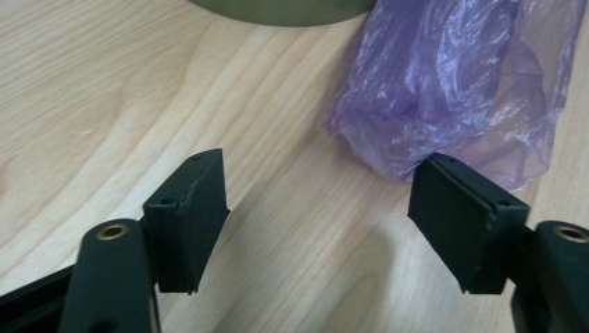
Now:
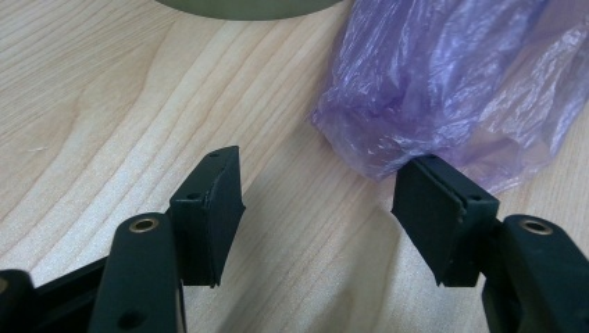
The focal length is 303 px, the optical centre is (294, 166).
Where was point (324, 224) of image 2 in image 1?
[351, 212]
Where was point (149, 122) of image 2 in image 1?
[189, 113]
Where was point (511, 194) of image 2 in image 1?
[520, 195]
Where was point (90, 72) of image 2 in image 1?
[134, 65]
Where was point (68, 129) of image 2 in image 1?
[114, 116]
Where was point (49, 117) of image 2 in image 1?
[96, 103]
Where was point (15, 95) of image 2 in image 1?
[65, 82]
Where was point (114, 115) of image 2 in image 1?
[156, 105]
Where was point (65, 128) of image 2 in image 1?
[112, 114]
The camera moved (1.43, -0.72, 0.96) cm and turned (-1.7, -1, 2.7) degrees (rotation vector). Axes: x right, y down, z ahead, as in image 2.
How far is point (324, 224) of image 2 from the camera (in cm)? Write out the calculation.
In image 1: (351, 212)
Lens distortion: small
Without the rotation = (351, 212) rotated by (1.7, 1, -2.7) degrees = (358, 200)
Disparity in x = 358 - 324 = 34 px
Pixels from centre = 358 - 294 = 64 px
Depth = (focal length * move right - pixels from centre * move ahead) / disparity = (303 * 1.43 - 64 * 0.96) / 34 = (433.29 - 61.44) / 34 = 371.85 / 34 = 10.9 cm
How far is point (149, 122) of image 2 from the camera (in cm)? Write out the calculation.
In image 1: (189, 113)
Lens distortion: small
Without the rotation = (189, 113) rotated by (1.7, 1, -2.7) degrees = (192, 109)
Disparity in x = 192 - 149 = 43 px
Pixels from centre = 192 - 294 = -102 px
Depth = (focal length * move right - pixels from centre * move ahead) / disparity = (303 * 1.43 - (-102) * 0.96) / 43 = (433.29 - (-97.92)) / 43 = 531.21 / 43 = 12.4 cm
